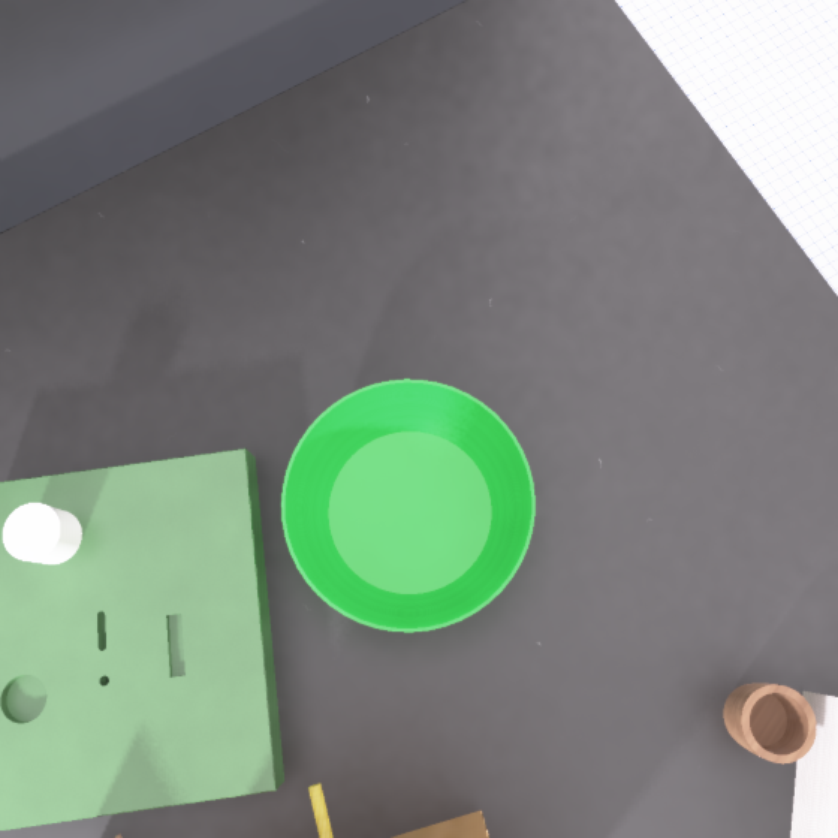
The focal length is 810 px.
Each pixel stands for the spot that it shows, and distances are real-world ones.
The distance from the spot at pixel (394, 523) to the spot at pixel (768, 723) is 9in.
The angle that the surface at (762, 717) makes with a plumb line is 90 deg.
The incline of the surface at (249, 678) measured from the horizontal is 0 deg.
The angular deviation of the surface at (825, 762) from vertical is 0 deg.
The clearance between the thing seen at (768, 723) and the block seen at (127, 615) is 9in.
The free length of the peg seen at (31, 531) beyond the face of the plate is 1in.
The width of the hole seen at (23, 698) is 1in.
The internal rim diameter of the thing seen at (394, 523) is 5in.
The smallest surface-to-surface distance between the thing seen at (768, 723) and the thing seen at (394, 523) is 5in.
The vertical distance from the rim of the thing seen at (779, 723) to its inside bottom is 1in.
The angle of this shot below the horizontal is 76 deg.
